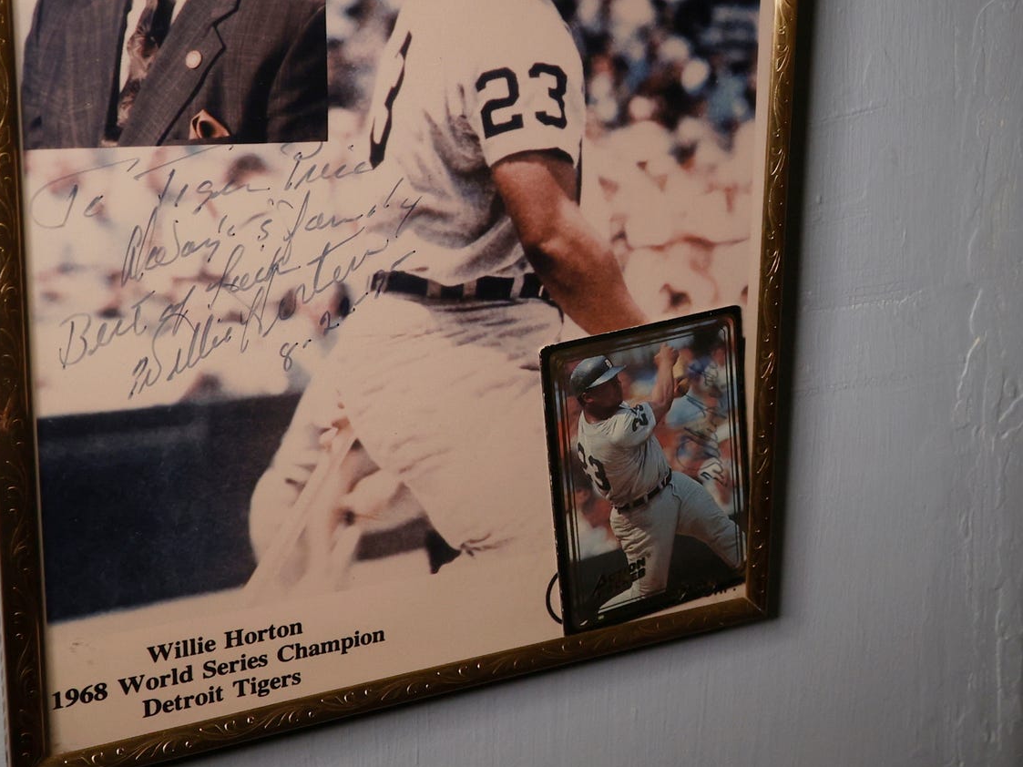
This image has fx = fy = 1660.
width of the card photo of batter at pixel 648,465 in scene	5.9 centimetres
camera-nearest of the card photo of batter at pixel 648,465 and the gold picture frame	the gold picture frame
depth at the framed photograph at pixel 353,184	44.7 centimetres
